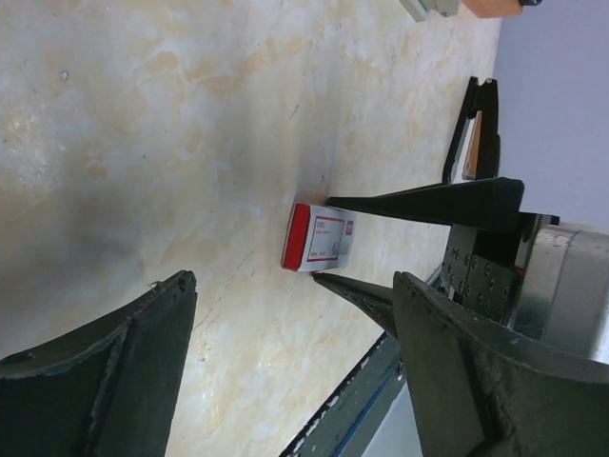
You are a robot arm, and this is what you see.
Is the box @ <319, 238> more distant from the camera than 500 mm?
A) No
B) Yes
A)

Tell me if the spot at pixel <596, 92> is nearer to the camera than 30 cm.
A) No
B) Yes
A)

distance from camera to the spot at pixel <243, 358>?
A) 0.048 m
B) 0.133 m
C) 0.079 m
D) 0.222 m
D)

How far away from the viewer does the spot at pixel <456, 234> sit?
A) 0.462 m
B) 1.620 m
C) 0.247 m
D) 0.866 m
C)

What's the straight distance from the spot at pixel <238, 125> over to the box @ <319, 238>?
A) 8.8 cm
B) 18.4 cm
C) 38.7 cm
A)

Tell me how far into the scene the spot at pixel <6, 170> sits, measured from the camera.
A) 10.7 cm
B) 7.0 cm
A)

